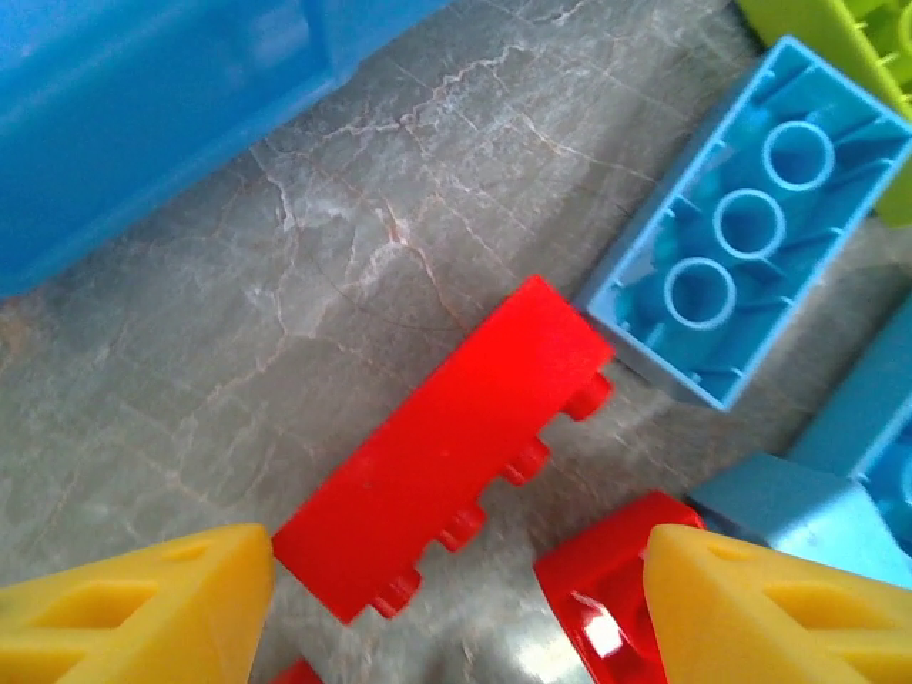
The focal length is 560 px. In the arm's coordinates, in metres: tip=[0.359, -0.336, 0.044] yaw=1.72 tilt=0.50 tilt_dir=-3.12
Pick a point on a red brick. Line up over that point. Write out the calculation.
Red brick: pixel (443, 449)
Where the gripper would land: (455, 545)
Error right in the image ≈ -0.001 m
Error up in the image ≈ 0.017 m
Image right, in the arm's axes = (cos(yaw), sin(yaw)) = (cos(1.72), sin(1.72)) = (-0.149, 0.989)
Image up, in the arm's axes = (-sin(yaw), cos(yaw)) = (-0.989, -0.149)
Move = error right * image right + error up * image up = -0.001 * (-0.149, 0.989) + 0.017 * (-0.989, -0.149) = (-0.017, -0.004) m
New position = tip + move = (0.359, -0.336) + (-0.017, -0.004) = (0.342, -0.340) m
Length of the move = sqrt((-0.017)^2 + (-0.004)^2) = 0.017 m
Lined up before moving (within 0.02 m)? 0.017 < 0.02, so yes
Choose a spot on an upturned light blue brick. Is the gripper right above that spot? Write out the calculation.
Upturned light blue brick: pixel (727, 250)
Where the gripper would land: (455, 545)
Error right in the image ≈ 0.051 m
Error up in the image ≈ 0.051 m
Image right, in the arm's axes = (cos(yaw), sin(yaw)) = (cos(1.72), sin(1.72)) = (-0.149, 0.989)
Image up, in the arm's axes = (-sin(yaw), cos(yaw)) = (-0.989, -0.149)
Move = error right * image right + error up * image up = 0.051 * (-0.149, 0.989) + 0.051 * (-0.989, -0.149) = (-0.058, 0.043) m
New position = tip + move = (0.359, -0.336) + (-0.058, 0.043) = (0.301, -0.293) m
Length of the move = sqrt((-0.058)^2 + 0.043^2) = 0.072 m
Lined up (within 0.02 m)? 0.072 >= 0.02, so no
